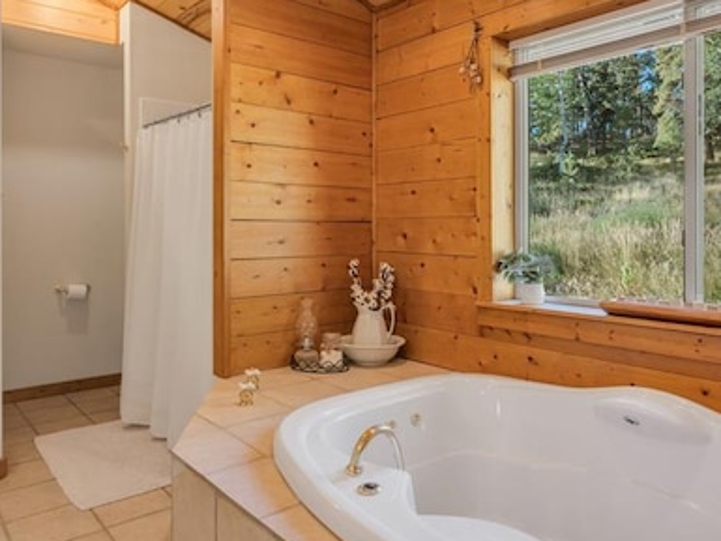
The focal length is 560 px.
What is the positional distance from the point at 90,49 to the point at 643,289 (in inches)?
135

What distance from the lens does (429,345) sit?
8.51 ft

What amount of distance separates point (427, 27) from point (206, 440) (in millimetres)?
1931

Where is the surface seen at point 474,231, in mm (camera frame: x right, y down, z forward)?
(479, -170, 2360)

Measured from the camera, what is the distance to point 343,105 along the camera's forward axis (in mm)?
2654

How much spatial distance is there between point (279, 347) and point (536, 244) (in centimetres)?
119

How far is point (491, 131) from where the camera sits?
7.46ft

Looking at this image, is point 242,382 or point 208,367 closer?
point 242,382

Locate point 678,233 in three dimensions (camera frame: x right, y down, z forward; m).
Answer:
(1.10, -0.13, 1.94)

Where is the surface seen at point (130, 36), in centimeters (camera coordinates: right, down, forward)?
(-140, -142, 333)

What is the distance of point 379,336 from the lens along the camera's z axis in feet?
8.38

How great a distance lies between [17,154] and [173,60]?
120 centimetres

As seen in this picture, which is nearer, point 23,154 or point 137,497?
point 137,497

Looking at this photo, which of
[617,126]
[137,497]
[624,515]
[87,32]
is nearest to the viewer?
[624,515]

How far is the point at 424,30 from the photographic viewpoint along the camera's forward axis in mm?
2494

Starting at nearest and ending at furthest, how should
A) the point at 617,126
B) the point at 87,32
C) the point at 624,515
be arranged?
the point at 624,515 → the point at 617,126 → the point at 87,32

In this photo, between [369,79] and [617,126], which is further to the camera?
[369,79]

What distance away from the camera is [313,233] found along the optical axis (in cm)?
261

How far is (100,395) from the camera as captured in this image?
386 centimetres

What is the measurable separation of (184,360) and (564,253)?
1857 mm

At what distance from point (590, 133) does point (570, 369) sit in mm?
915

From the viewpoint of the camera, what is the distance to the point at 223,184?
2325mm

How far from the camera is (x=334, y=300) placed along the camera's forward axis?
272cm
